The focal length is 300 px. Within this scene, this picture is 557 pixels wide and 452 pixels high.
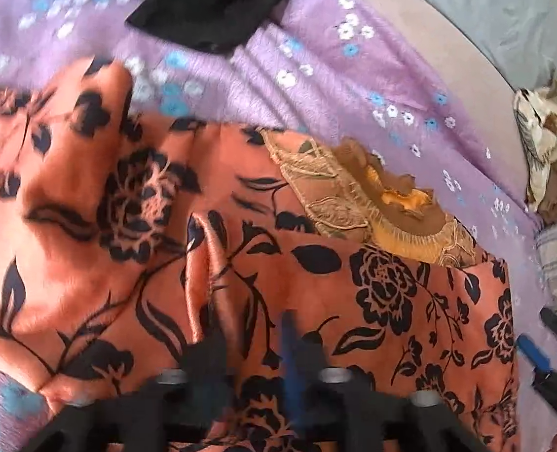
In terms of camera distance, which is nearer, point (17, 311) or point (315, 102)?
point (17, 311)

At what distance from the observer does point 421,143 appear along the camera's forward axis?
413 mm

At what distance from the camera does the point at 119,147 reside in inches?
6.20

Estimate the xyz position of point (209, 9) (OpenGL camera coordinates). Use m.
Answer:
(-0.072, 0.253, -0.279)

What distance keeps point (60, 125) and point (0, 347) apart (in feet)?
0.332

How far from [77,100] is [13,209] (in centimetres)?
6.1

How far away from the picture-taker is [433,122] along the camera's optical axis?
0.458m

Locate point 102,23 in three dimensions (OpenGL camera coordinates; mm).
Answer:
(-176, 217, -225)

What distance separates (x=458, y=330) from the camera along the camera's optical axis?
233 mm

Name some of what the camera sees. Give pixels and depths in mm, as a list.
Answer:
- orange dress (61, 216): 106 mm
- purple bedsheet (298, 49): 351 mm
- gold embroidered collar (374, 212): 251 mm

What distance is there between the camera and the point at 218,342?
9.0cm

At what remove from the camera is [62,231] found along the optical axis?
10.4 centimetres

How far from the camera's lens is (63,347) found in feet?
0.297

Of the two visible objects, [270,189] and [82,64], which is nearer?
[82,64]

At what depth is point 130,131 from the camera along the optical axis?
17.0 centimetres

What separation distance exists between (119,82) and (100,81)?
1.1cm

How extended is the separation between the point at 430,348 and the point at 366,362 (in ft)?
0.251
